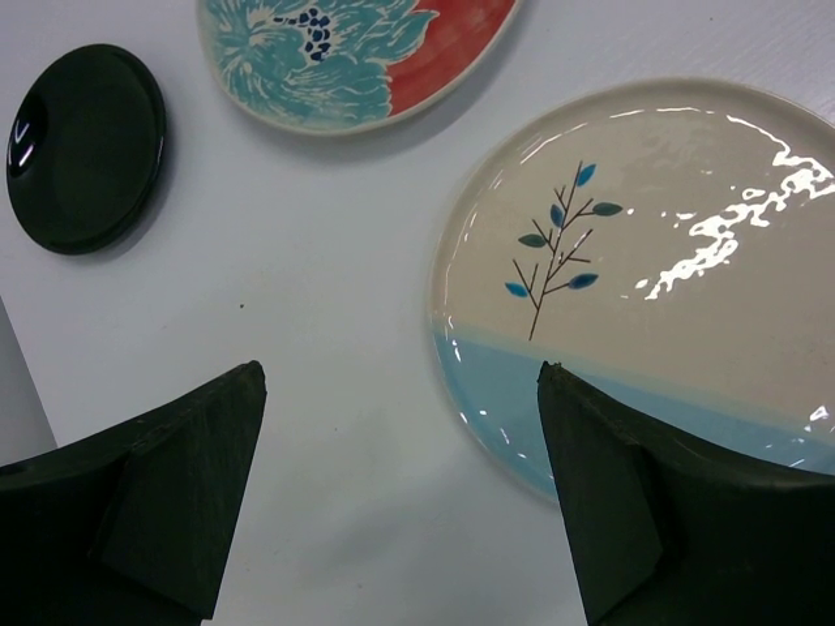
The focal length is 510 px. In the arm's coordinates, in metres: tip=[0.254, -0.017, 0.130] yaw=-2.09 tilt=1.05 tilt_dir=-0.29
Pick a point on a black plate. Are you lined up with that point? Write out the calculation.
Black plate: at (88, 129)
Spot straight below the gripper: (495, 379)
Error right in the image ≈ -0.287 m
Error up in the image ≈ 0.182 m
Image right, in the arm's axes = (cos(yaw), sin(yaw)) = (cos(-2.09), sin(-2.09)) = (-0.496, -0.868)
Image up, in the arm's axes = (-sin(yaw), cos(yaw)) = (0.868, -0.496)
Move = error right × image right + error up × image up = -0.287 × (-0.496, -0.868) + 0.182 × (0.868, -0.496) = (0.300, 0.159) m
Target = tip + move = (0.254, -0.017) + (0.300, 0.159) = (0.554, 0.142) m
Distance to move = √(0.300² + 0.159²) = 0.340 m
Lined up (within 0.02 m)? 0.340 ≥ 0.02, so no
